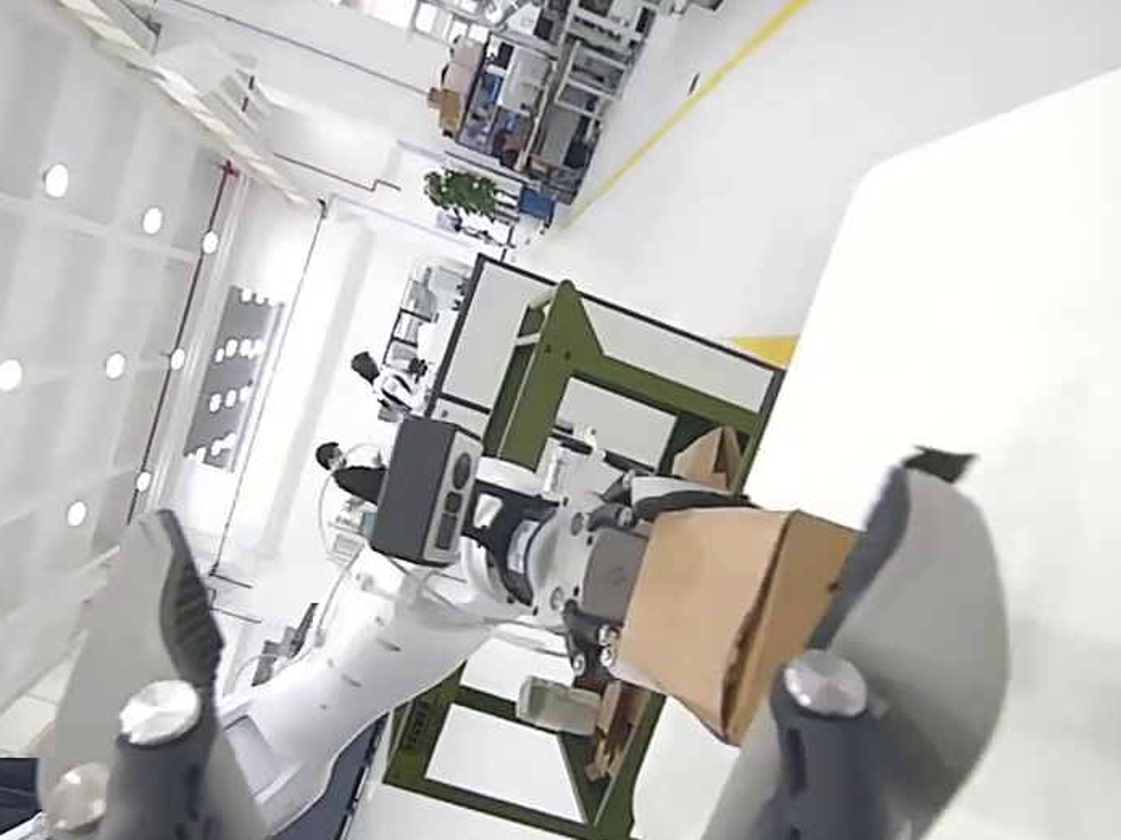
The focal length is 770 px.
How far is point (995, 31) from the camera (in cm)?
132.8
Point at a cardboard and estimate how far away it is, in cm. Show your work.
Location: (734, 587)
Edges: (681, 702), (764, 511)
Size in pixels = √((764 - 681)² + (702 - 511)²) = 208 px
Actual size ≈ 7.3 cm
Distance from the camera = focal length × actual size / size in pixels = 770 × 7.3 / 208 = 27.0 cm
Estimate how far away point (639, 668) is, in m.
0.312
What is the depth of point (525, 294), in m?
1.549
